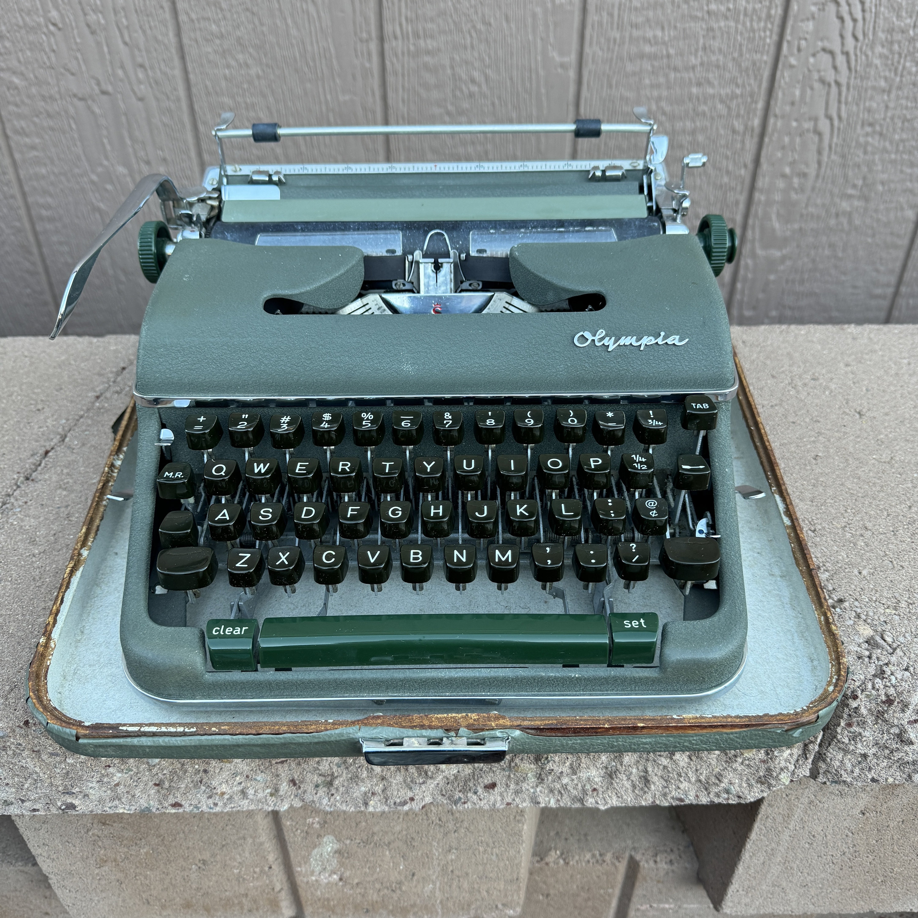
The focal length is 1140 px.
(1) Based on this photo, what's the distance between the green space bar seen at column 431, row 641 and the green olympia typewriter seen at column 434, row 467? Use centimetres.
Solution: 8.0 centimeters
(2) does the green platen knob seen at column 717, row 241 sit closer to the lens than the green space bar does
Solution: no
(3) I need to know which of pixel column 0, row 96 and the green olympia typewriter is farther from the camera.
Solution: pixel column 0, row 96
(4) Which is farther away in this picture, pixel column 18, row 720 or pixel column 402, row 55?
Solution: pixel column 402, row 55
